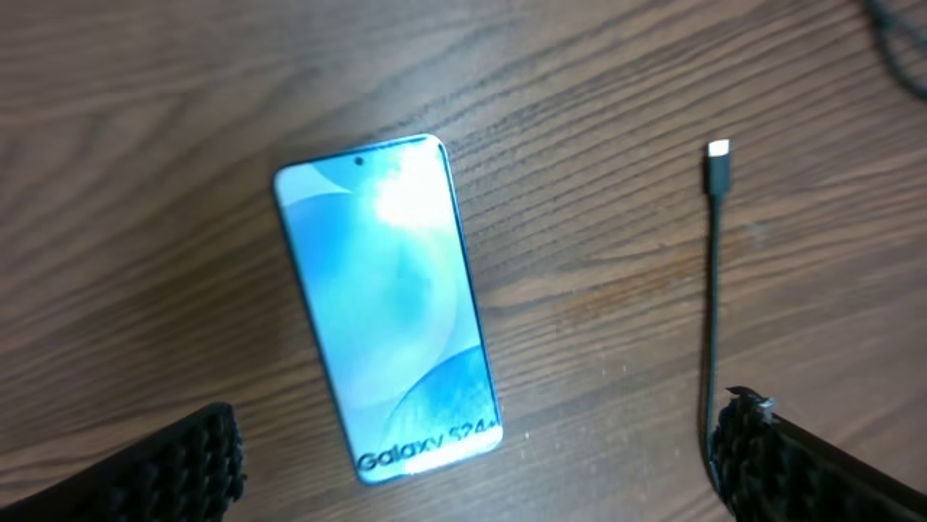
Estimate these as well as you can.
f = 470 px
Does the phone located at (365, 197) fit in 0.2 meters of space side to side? yes
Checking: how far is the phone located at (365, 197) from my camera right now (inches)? About 8.1 inches.
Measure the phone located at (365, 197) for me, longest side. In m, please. Best guess, 0.157 meters.
